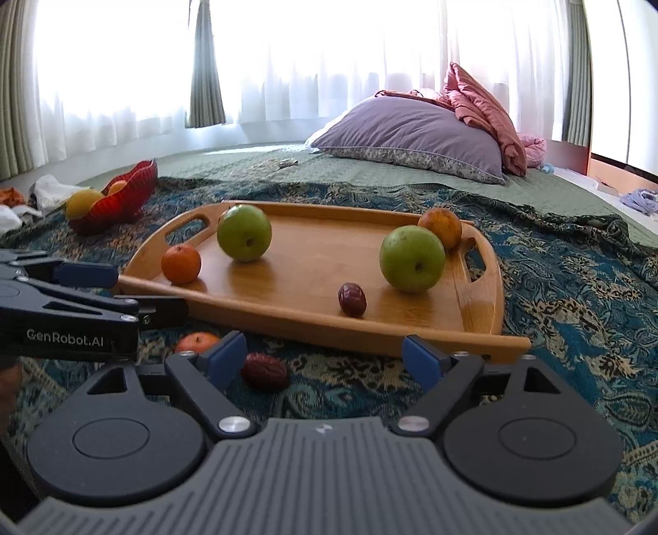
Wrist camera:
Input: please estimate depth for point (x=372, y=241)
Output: Somewhere near 0.357 m.
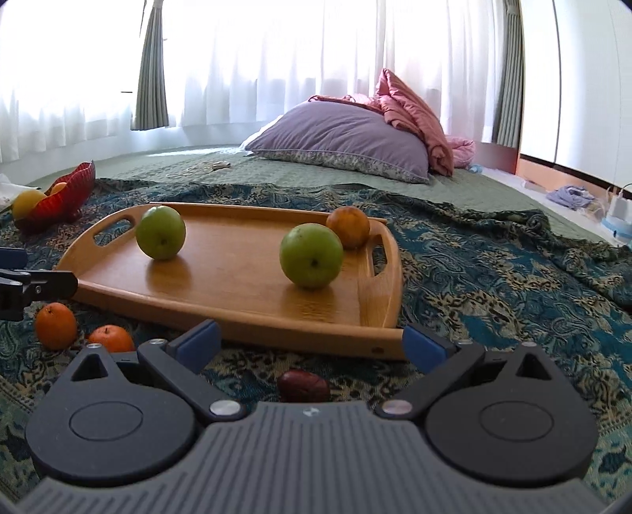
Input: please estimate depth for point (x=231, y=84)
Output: Somewhere near 1.499 m.
